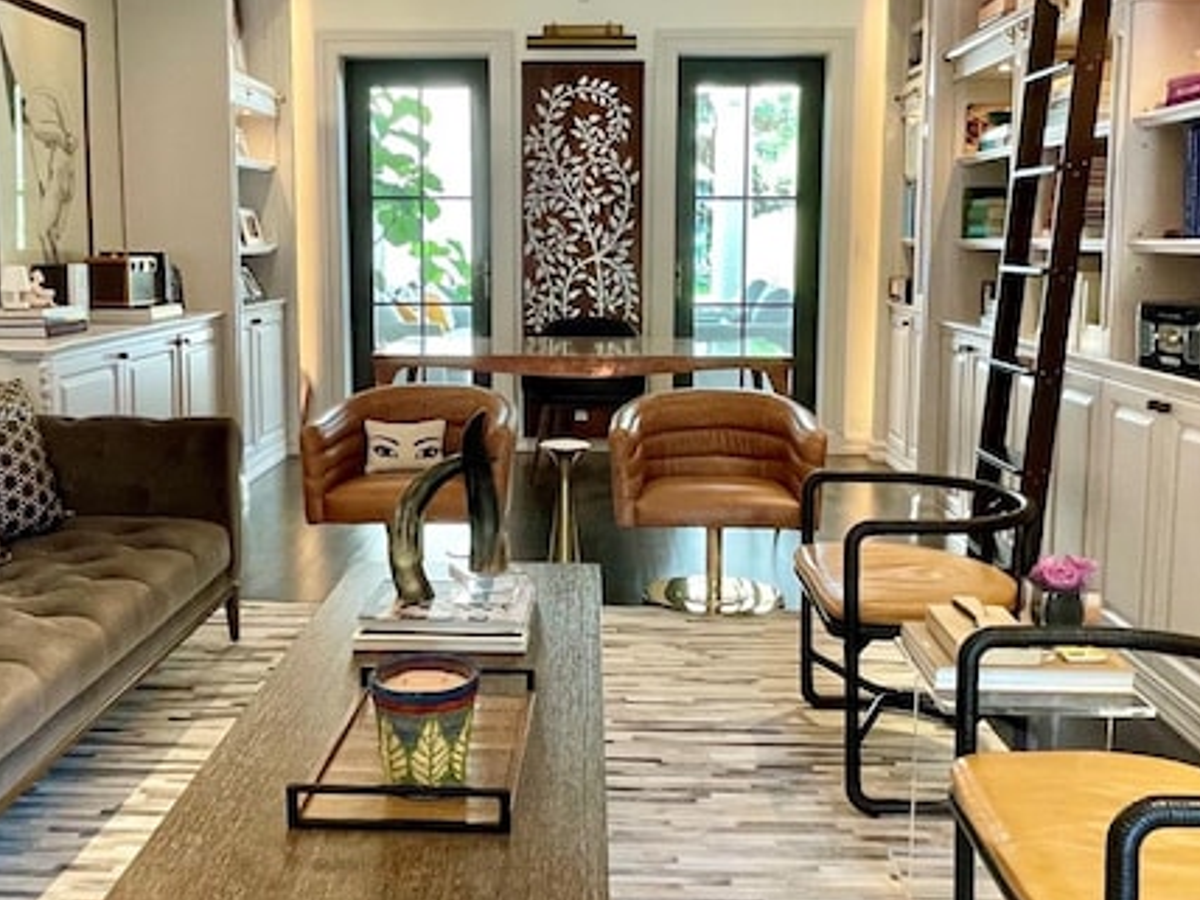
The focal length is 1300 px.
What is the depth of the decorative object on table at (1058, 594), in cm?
233.6
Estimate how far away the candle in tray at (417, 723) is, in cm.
179.8
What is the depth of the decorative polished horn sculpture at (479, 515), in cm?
243.2
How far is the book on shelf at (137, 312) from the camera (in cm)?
507.8
